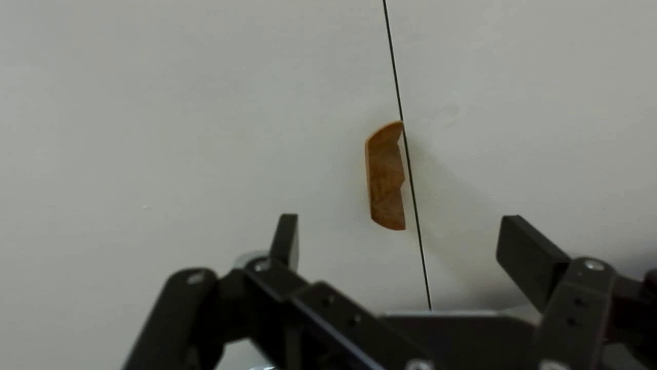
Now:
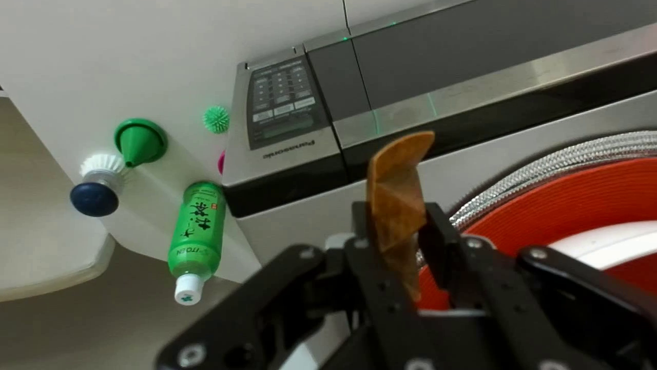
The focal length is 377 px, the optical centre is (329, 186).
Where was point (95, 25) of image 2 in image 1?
[44, 299]
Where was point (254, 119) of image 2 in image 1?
out of view
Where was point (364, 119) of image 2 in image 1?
out of view
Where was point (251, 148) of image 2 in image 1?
out of view
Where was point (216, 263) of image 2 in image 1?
out of view
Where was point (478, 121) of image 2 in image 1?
out of view
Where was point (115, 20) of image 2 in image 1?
[73, 294]
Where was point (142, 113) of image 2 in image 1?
out of view
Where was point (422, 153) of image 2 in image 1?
moved
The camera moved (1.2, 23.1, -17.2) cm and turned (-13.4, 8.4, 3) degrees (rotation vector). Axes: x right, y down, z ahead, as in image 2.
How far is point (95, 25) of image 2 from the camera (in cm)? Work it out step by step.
In image 1: (44, 299)
Lens distortion: small
Without the rotation = (44, 299) rotated by (13.4, -8.4, -3) degrees = (-32, 233)
Parallax in y = 233 − 25 = 208 px
Pixels from centre = 233 − 186 = 47 px
Depth = (focal length × move down − pixels from centre × move ahead) ÷ parallax = (377 × 23.1 − 47 × (-17.2)) ÷ 208 = (8708.7 − (-808.4)) ÷ 208 = 9517.1 ÷ 208 = 45.8 cm
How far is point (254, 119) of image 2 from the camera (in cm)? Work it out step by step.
In image 1: out of view, so can't triangulate
Depth ≈ 33.9 cm
